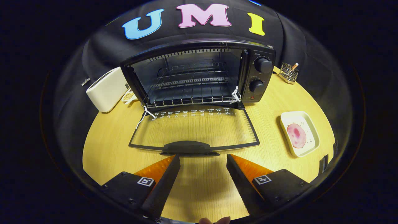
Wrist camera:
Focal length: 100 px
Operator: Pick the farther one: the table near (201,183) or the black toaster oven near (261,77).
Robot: The black toaster oven is more distant.
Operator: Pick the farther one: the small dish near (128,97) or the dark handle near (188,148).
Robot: The small dish is more distant.
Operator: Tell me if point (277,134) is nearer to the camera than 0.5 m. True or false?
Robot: true
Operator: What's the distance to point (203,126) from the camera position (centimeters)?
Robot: Point (203,126) sits about 23.7 cm away.
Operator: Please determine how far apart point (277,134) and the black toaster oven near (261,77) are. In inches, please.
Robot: It's about 6.6 in.
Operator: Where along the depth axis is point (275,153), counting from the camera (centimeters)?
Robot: Around 17.8 cm.
